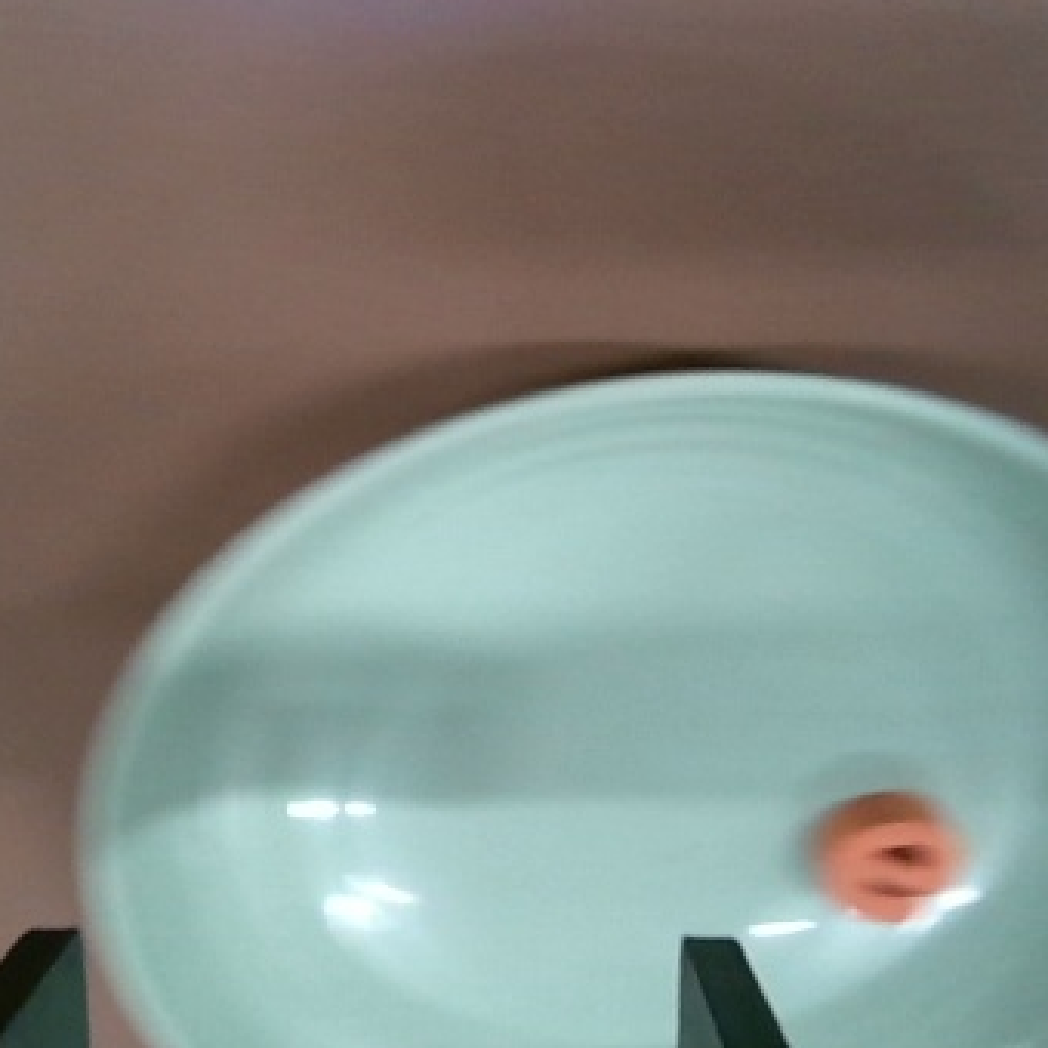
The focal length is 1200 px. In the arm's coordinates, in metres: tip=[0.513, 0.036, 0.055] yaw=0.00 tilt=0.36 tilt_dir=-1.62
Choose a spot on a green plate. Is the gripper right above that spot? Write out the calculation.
Green plate: pixel (494, 728)
Spot straight below the gripper: (410, 742)
Error right in the image ≈ 0.015 m
Error up in the image ≈ 0.003 m
Image right, in the arm's axes = (cos(yaw), sin(yaw)) = (cos(0.00), sin(0.00)) = (1.000, 0.000)
Image up, in the arm's axes = (-sin(yaw), cos(yaw)) = (0.000, 1.000)
Move = error right × image right + error up × image up = 0.015 × (1.000, 0.000) + 0.003 × (0.000, 1.000) = (0.015, 0.003) m
New position = tip + move = (0.513, 0.036) + (0.015, 0.003) = (0.528, 0.039) m
Length of the move = √(0.015² + 0.003²) = 0.015 m
Lined up (within 0.02 m)? 0.015 < 0.02, so yes
